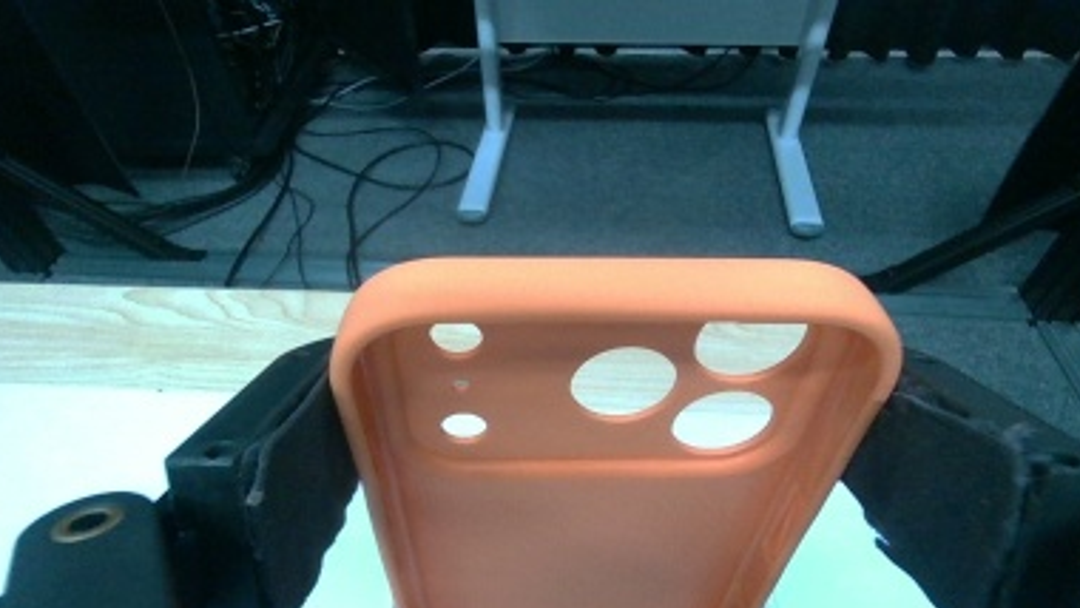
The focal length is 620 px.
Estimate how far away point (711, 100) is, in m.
1.78
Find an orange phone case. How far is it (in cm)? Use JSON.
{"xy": [592, 521], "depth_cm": 10.0}
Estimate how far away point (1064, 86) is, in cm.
94.9
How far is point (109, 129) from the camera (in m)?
1.40
